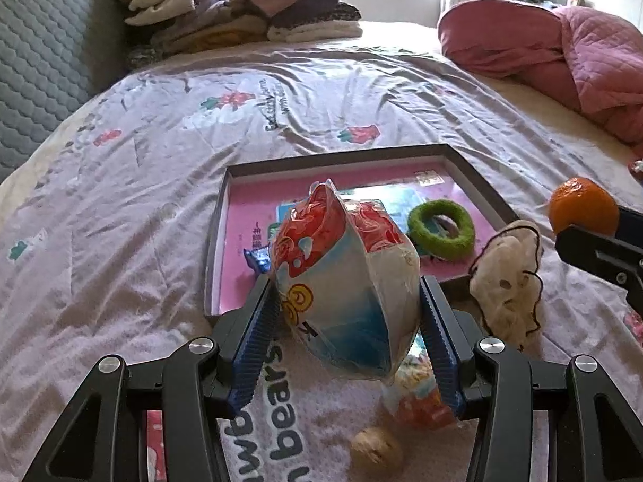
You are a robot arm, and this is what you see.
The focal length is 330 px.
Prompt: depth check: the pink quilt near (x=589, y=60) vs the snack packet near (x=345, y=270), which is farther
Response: the pink quilt

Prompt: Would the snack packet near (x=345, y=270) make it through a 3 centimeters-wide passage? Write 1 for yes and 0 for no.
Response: 0

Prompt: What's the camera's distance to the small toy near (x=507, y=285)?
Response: 20 centimeters

